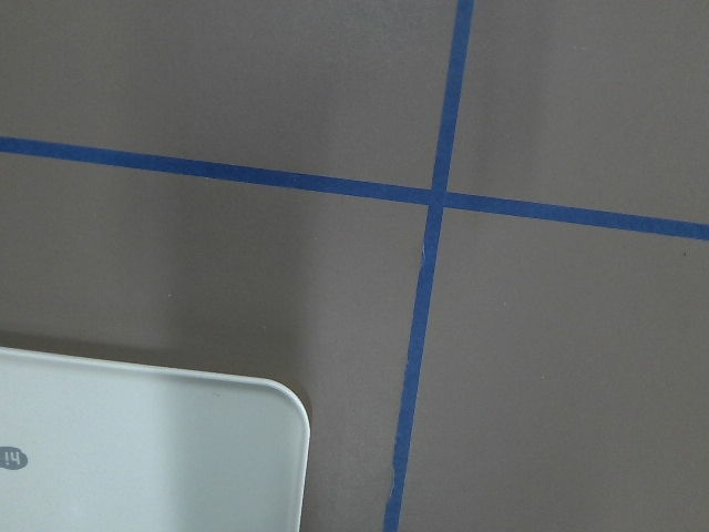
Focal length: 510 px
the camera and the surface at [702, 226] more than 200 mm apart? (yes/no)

Yes.

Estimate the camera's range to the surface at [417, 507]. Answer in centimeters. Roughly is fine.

35 cm.

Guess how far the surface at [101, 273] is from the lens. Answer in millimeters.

336 mm.

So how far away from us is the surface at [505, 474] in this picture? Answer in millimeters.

347 mm.

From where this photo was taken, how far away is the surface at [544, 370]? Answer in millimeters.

340 mm.

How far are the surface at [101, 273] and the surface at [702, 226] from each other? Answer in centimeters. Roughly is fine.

39 cm.

